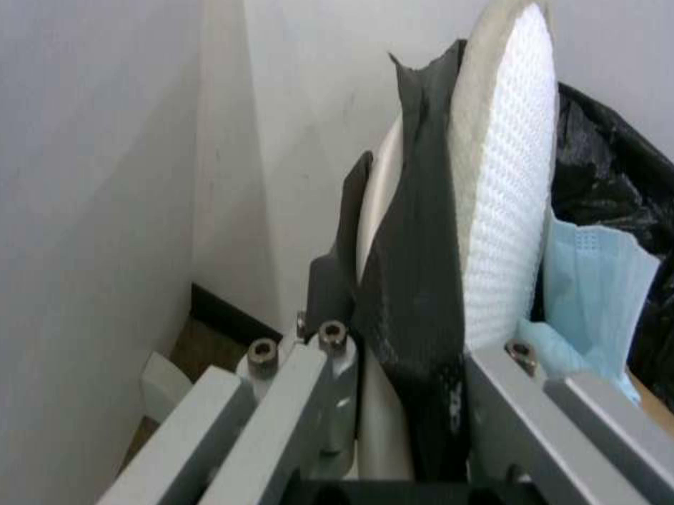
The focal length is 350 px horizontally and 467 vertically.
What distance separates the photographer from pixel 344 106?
0.793ft

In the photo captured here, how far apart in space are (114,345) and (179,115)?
5.13 inches

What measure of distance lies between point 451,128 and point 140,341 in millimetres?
295

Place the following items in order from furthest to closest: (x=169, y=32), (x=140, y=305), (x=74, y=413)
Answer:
1. (x=140, y=305)
2. (x=74, y=413)
3. (x=169, y=32)

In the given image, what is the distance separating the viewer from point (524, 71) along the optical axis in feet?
0.375

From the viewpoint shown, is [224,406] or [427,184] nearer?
[224,406]

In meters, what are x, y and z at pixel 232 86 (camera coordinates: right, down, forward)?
(-0.077, -0.092, 0.255)

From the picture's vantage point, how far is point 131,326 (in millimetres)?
264

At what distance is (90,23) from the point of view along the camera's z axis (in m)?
0.123

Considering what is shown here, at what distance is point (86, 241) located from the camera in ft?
0.540

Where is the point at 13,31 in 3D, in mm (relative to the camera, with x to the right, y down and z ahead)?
(-91, -47, 96)

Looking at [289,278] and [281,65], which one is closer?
[281,65]

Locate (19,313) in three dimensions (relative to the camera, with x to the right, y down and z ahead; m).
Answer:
(-0.125, 0.018, 0.135)

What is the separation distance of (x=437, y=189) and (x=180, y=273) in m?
0.320

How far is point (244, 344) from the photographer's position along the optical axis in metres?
0.474

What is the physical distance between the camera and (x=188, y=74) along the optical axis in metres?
0.216

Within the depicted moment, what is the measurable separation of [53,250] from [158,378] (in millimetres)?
227

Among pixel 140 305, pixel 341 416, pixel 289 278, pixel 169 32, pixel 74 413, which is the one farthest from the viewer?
pixel 289 278

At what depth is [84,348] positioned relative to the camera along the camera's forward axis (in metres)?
0.201

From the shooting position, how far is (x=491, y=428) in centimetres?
8.1

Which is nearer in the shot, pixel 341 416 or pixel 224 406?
pixel 224 406

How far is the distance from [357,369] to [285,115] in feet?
0.633

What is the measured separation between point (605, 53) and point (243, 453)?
8.80 inches
